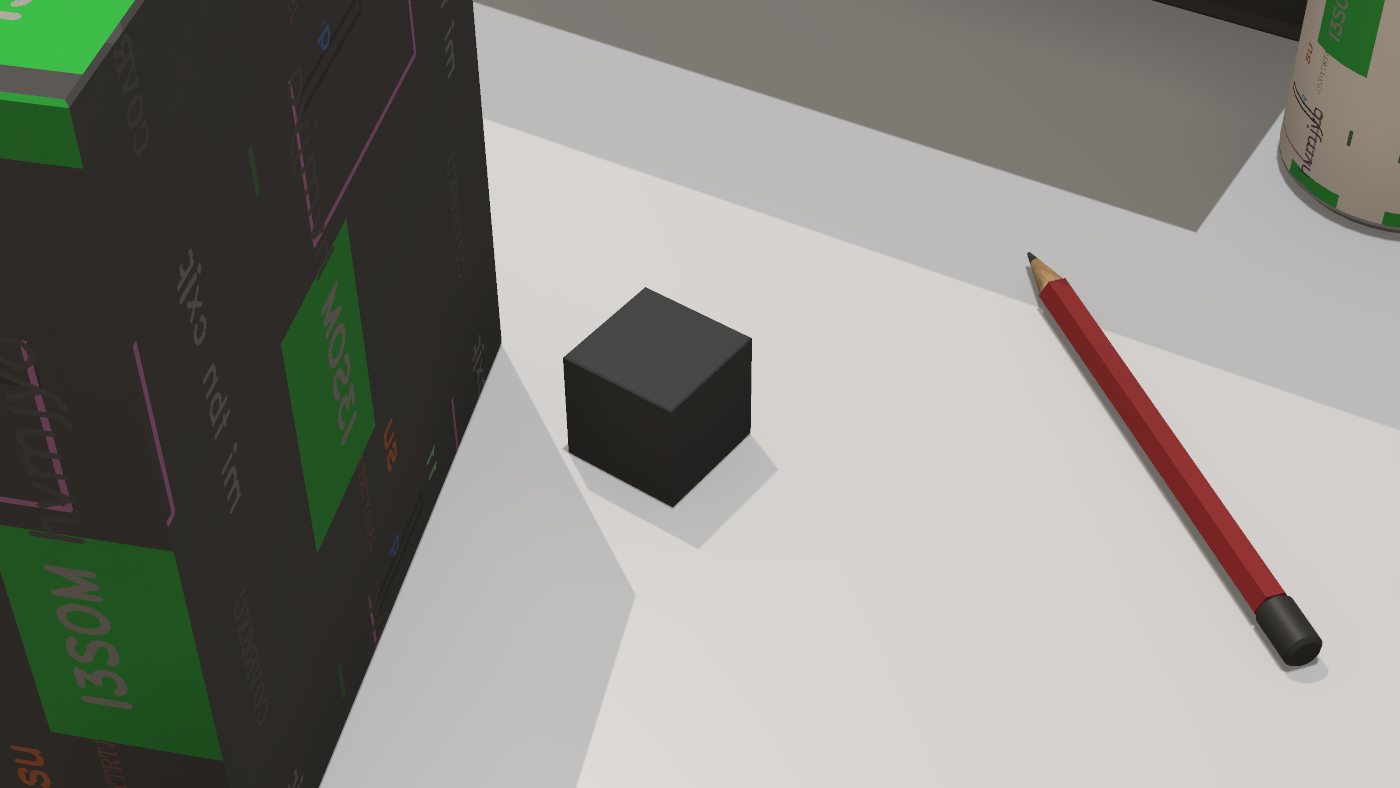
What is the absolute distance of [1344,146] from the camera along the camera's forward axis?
0.596 meters

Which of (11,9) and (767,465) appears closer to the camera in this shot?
(11,9)

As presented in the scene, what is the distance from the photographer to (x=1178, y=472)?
531 millimetres

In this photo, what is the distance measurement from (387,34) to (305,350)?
6.8 centimetres

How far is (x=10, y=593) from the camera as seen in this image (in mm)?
393

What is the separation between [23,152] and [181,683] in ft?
0.379

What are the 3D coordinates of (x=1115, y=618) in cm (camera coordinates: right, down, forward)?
(9.3, 5.0, 50.9)

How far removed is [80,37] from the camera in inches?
12.86

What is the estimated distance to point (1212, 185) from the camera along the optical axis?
24.57 inches

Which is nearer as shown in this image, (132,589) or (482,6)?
(132,589)

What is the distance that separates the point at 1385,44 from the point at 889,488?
6.73 inches

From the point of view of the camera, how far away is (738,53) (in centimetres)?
67.2

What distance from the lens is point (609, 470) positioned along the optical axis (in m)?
0.542

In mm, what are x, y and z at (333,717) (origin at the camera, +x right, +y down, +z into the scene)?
(-77, 68, 478)

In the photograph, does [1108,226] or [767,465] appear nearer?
[767,465]

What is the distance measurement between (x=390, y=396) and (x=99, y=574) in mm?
112

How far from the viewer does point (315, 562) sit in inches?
17.78
